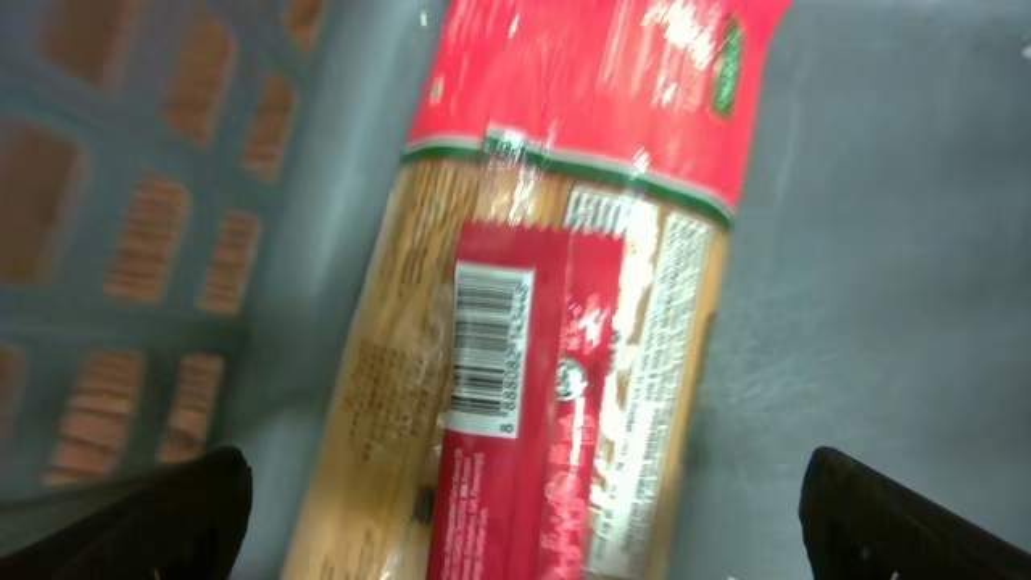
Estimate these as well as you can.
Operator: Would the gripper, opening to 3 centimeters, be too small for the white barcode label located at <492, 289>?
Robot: no
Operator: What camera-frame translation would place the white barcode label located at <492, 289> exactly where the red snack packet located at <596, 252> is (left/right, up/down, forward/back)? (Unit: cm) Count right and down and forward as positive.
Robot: [2.1, -0.7, 0.0]
